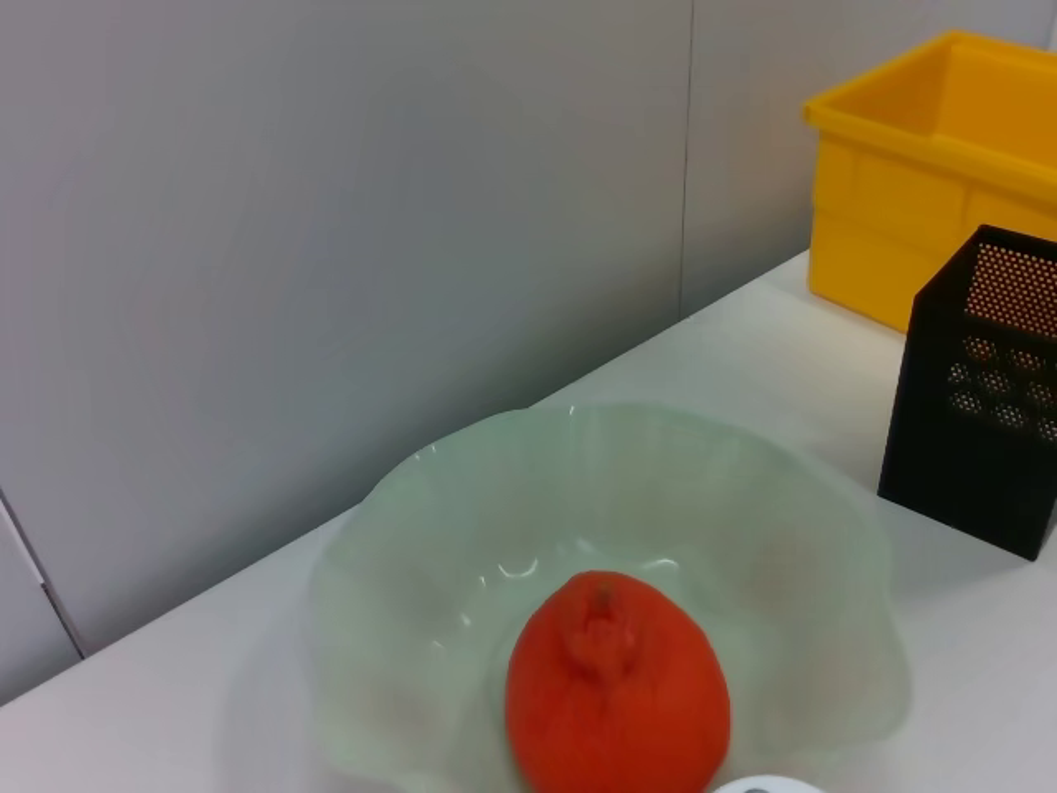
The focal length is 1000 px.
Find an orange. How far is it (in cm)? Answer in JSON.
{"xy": [616, 686], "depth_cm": 32.6}
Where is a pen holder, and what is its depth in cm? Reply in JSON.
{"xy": [985, 389], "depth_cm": 39.8}
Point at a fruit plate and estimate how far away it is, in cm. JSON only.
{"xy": [413, 544], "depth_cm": 41.4}
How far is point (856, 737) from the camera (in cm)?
32.1
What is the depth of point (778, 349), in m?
0.560
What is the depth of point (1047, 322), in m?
0.442
